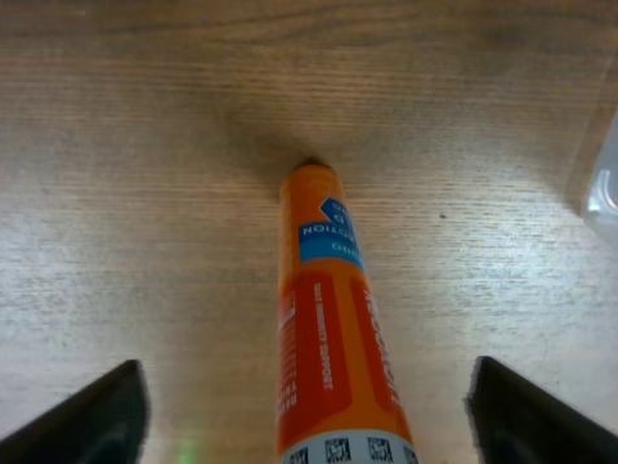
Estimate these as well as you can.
**Question:** between the spot at (296, 187) and the spot at (50, 268) which is further from camera
**Answer:** The spot at (50, 268)

**Question:** What is the distance between the camera and the spot at (255, 35)?
**Answer:** 15.4 centimeters

**Question:** Any idea how far the spot at (255, 35) is from the spot at (296, 187)?
**Answer:** 5.8 centimeters

**Question:** Give the depth of the spot at (424, 309) relative to the camera.
**Answer:** 22.4 centimeters

**Question:** farther from camera: the spot at (295, 103) or the spot at (371, 337)?
**Answer:** The spot at (295, 103)

**Question:** What distance is the spot at (43, 30) from the camera at?
**Answer:** 15.0 centimeters

